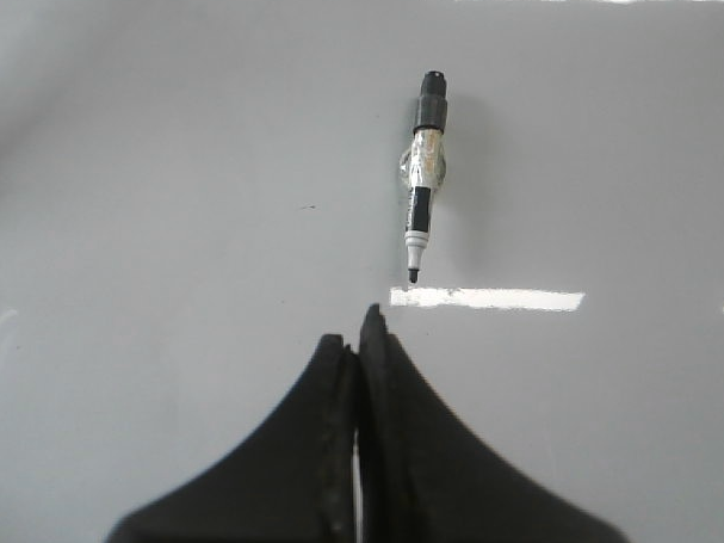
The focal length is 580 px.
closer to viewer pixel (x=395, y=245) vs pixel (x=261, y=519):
pixel (x=261, y=519)
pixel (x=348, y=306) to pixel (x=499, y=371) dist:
10.1 cm
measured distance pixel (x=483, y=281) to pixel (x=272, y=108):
18.0 cm
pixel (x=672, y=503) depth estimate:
35.7 cm
